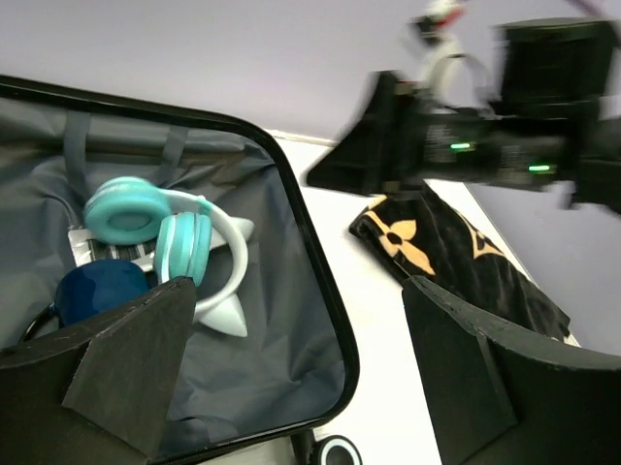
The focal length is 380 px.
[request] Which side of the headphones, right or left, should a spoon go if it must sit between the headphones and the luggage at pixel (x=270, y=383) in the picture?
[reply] Right.
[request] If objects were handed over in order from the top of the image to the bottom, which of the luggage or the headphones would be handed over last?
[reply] The luggage.
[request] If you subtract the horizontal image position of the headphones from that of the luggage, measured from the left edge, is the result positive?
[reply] Yes.
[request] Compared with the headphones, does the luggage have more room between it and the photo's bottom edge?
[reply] No.
